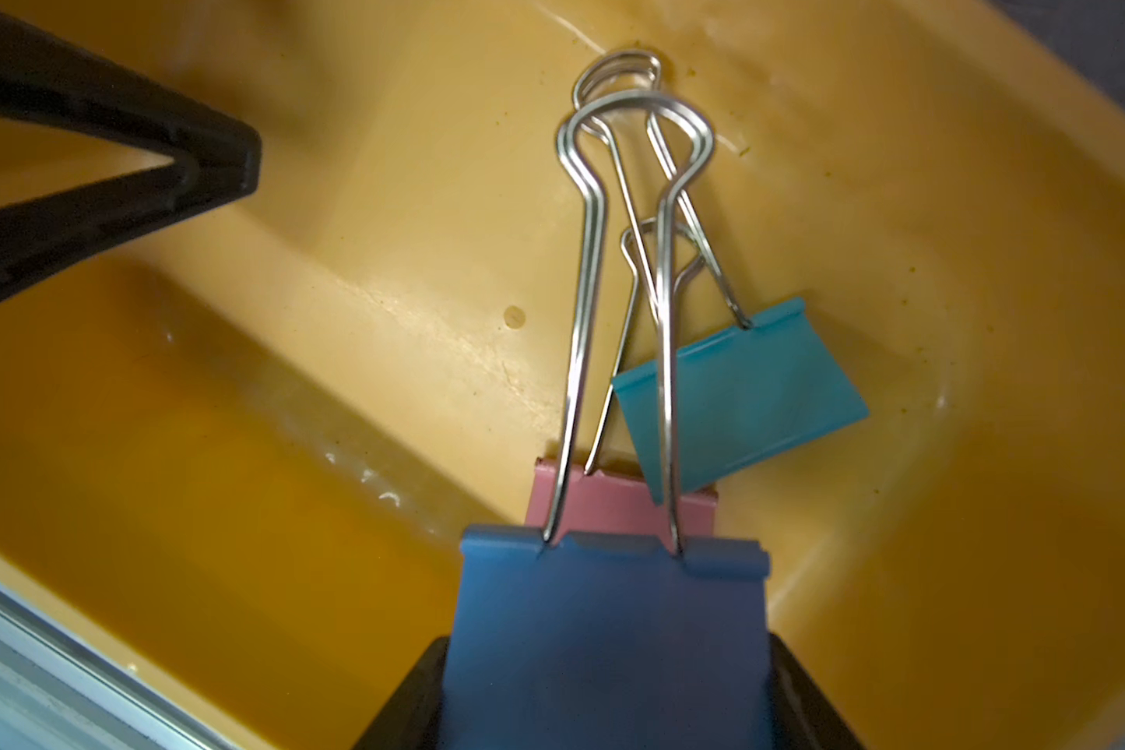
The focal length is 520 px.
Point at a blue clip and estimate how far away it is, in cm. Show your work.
Position in the image: (606, 671)
Endpoints: (450, 644), (769, 672)
Span in the image = sqrt((769 - 450)^2 + (672 - 644)^2) = 320 px
True span ≈ 4.9 cm
Depth = focal length * true span / span in the image = 520 * 4.9 / 320 = 8.0 cm
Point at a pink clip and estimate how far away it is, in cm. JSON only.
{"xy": [606, 505], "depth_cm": 15.2}
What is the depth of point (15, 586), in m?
0.12
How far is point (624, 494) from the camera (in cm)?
15.1
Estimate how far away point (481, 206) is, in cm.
14.2
